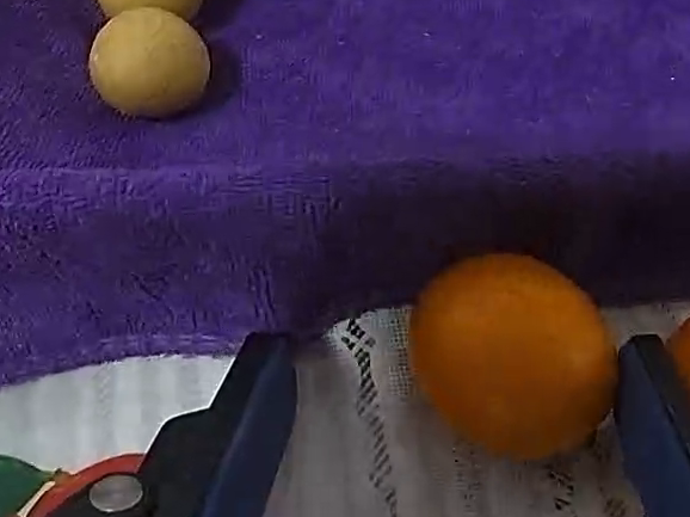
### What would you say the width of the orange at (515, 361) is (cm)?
3.0 centimeters.

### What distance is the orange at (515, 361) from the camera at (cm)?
10.5 centimeters.

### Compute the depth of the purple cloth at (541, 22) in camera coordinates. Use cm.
19.2 centimeters.

